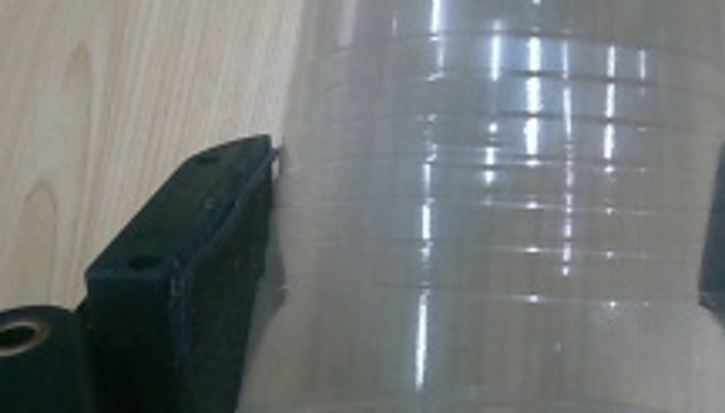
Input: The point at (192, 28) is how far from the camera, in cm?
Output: 24.4 centimeters.
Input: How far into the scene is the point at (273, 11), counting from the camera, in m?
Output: 0.236 meters.
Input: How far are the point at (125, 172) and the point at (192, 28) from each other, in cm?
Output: 5.3 centimeters.
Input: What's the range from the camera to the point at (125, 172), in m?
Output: 0.234 meters.
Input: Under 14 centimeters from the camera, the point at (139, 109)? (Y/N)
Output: N.
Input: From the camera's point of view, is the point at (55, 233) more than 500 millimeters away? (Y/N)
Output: N.
